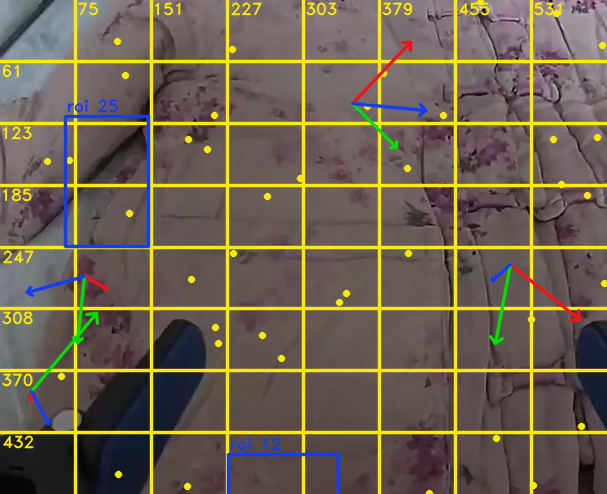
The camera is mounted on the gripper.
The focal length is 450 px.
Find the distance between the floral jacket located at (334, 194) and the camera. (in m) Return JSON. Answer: {"value_m": 0.269}
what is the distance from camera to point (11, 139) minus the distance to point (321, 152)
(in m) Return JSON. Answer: {"value_m": 0.048}
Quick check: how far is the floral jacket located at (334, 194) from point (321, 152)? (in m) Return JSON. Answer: {"value_m": 0.036}
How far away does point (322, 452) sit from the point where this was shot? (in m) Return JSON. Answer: {"value_m": 0.188}
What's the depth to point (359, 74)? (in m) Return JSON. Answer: {"value_m": 0.325}
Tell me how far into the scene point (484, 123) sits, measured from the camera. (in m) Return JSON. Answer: {"value_m": 0.284}
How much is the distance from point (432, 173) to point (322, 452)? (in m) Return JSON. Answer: {"value_m": 0.175}
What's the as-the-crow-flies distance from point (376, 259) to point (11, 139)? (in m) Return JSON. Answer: {"value_m": 0.339}
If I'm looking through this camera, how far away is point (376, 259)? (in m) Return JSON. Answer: {"value_m": 0.239}
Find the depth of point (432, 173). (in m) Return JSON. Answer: {"value_m": 0.265}
